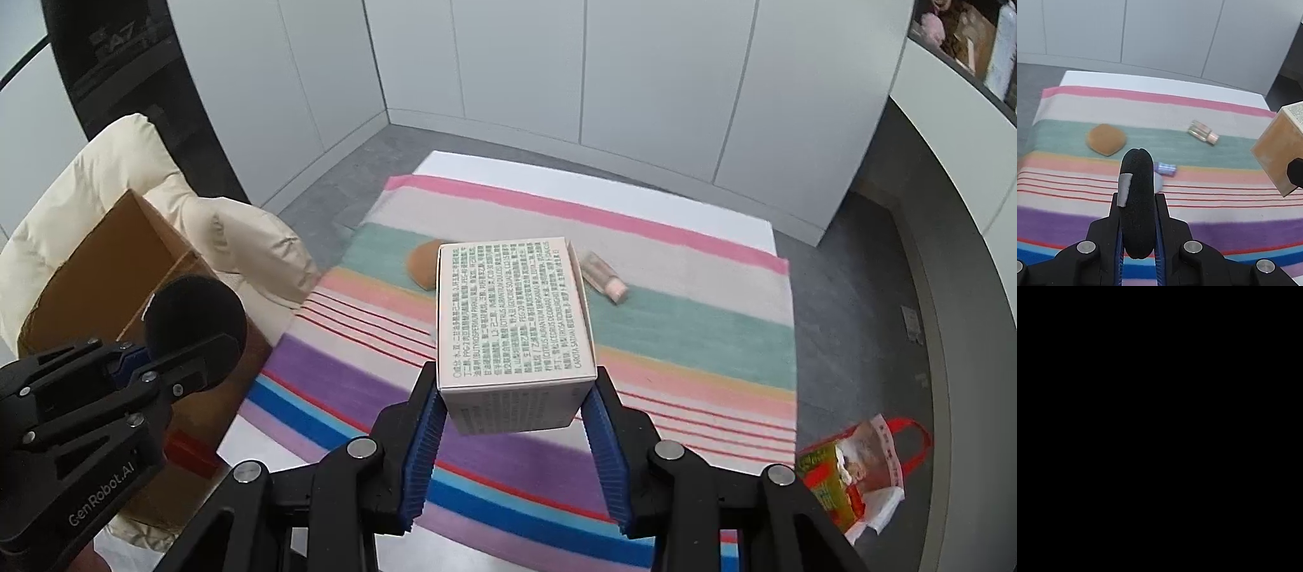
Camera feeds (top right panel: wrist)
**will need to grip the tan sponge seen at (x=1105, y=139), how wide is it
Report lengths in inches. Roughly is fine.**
3 inches

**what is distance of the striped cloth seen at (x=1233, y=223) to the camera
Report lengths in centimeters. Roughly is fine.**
35 centimeters

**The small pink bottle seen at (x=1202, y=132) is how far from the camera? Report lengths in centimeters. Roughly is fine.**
45 centimeters

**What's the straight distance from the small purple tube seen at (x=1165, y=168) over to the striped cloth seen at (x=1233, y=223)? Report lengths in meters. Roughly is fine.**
0.15 meters

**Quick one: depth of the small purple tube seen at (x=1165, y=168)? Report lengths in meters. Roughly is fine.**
0.39 meters

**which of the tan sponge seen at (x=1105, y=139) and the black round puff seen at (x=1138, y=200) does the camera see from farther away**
the tan sponge

